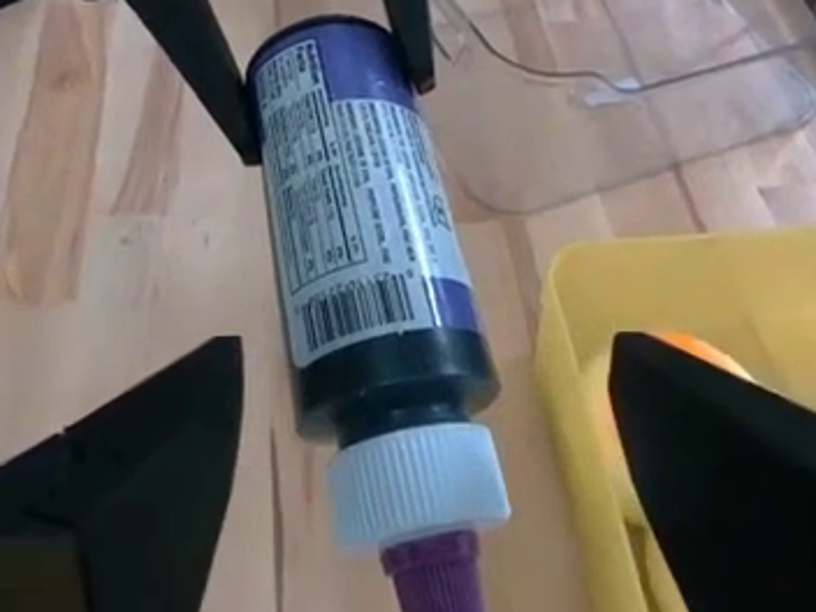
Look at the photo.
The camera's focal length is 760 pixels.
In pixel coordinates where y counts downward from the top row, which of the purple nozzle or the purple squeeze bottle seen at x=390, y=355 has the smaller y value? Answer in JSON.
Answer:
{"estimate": "the purple squeeze bottle"}
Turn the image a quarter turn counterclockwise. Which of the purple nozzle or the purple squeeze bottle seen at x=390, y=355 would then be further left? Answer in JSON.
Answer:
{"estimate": "the purple squeeze bottle"}
